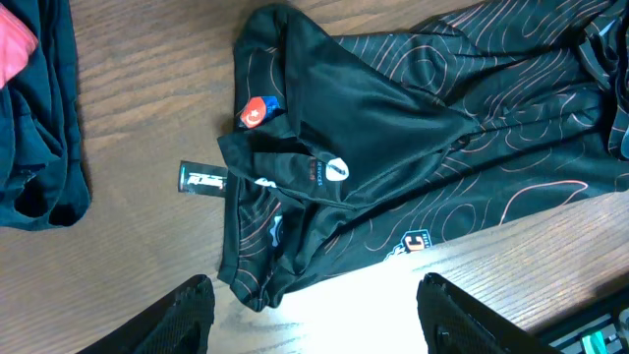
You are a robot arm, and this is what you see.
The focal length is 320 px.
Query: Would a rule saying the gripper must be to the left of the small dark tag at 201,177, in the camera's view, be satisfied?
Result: no
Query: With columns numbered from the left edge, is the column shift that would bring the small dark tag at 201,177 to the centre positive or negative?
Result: positive
